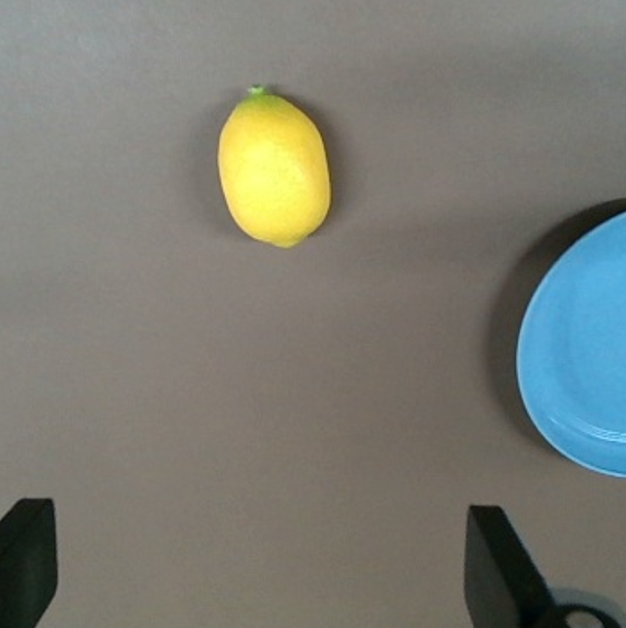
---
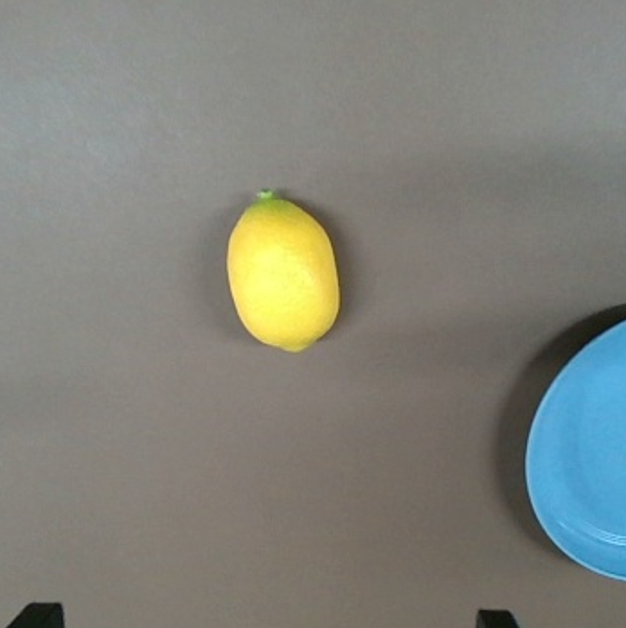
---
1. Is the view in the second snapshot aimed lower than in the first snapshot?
no
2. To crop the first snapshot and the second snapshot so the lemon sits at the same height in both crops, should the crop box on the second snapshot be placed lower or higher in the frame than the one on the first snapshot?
lower
